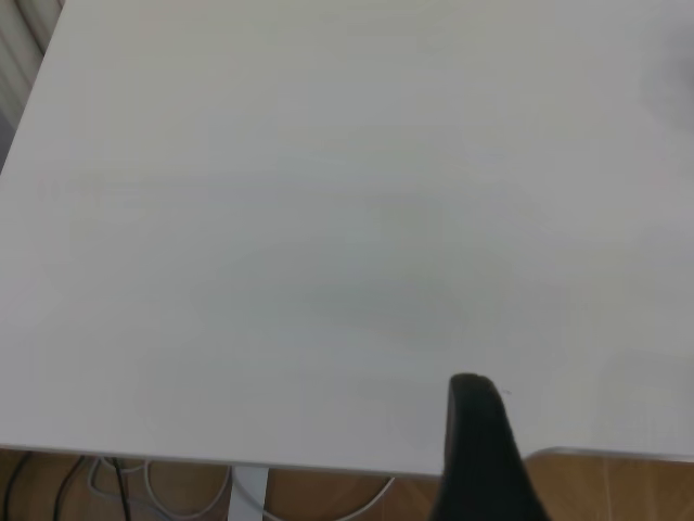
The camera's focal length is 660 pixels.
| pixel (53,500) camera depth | 1452 mm |
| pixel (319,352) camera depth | 484 mm |
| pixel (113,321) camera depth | 495 mm |
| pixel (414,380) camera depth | 474 mm |
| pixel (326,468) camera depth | 449 mm |
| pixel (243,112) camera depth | 581 mm |
